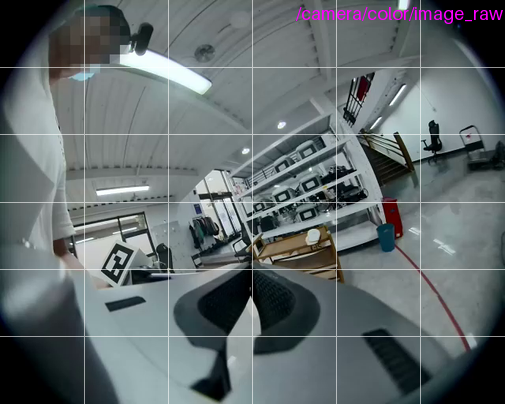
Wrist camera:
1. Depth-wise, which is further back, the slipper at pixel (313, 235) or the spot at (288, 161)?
spot at (288, 161)
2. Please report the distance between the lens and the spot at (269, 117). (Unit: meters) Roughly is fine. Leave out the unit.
2.1
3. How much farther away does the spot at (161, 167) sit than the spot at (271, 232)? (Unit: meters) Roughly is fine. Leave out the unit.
0.4
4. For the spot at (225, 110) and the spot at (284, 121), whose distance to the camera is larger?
spot at (284, 121)
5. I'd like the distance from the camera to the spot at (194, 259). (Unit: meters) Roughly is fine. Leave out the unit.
4.1
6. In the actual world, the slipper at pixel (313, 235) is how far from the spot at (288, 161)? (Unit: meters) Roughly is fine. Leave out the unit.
1.2
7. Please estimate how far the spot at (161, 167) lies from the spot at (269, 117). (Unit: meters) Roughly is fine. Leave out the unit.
2.7
